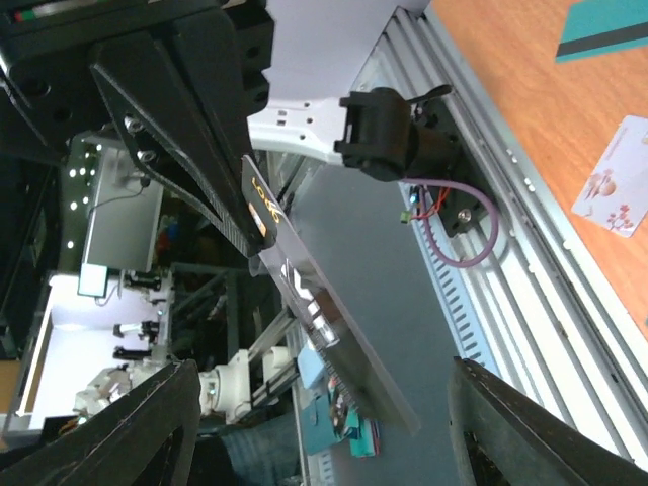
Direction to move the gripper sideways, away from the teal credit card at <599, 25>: left.
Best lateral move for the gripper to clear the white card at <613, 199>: left.
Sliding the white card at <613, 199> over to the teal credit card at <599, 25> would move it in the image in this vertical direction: up.
